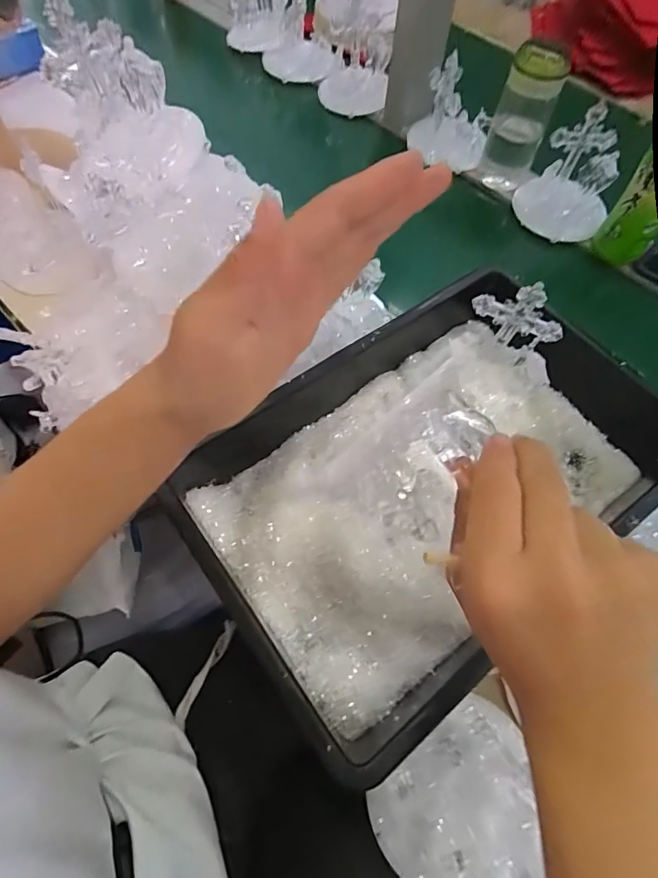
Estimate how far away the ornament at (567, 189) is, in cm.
63.3
